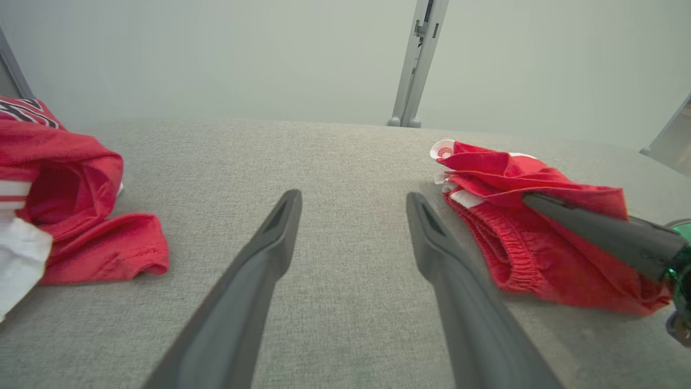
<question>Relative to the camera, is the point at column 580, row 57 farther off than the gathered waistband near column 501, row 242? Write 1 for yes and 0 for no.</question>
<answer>1</answer>
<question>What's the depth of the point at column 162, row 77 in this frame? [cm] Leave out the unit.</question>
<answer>65.9</answer>
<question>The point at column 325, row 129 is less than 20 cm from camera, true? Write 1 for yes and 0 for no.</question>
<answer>0</answer>
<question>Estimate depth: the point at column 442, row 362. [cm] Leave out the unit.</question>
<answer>15.7</answer>
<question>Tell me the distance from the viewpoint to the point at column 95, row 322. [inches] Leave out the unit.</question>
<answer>5.9</answer>
